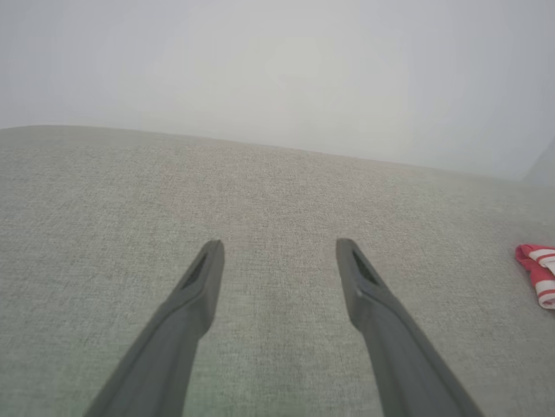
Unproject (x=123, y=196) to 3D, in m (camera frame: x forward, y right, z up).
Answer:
(0.247, -0.134, 0.011)

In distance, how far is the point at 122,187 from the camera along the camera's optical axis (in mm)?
257

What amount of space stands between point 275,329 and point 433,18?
55.0 cm

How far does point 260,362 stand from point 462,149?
651 millimetres

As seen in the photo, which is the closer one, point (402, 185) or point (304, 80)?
point (402, 185)

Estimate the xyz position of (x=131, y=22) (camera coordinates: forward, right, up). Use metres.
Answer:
(0.436, -0.232, 0.296)

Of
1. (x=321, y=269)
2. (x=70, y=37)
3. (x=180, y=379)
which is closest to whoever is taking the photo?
(x=180, y=379)

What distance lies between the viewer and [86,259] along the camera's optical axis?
190mm

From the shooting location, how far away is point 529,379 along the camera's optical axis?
162 millimetres

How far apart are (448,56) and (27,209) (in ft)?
2.090

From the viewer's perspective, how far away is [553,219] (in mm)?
309

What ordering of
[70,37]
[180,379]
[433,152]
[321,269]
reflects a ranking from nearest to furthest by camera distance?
1. [180,379]
2. [321,269]
3. [70,37]
4. [433,152]

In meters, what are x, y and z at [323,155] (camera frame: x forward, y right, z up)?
(0.358, 0.059, 0.068)

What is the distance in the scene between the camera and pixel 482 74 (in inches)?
20.05

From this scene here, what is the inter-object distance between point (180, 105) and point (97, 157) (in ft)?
0.853

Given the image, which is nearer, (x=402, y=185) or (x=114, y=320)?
(x=114, y=320)

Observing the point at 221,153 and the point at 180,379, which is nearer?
the point at 180,379

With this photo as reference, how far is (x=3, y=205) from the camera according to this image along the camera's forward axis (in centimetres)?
22.4

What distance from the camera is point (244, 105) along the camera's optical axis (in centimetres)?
52.5

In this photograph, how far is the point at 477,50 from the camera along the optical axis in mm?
483

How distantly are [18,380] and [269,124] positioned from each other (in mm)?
497

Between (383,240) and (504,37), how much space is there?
0.518 m

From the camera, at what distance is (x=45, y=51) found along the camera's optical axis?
453 millimetres
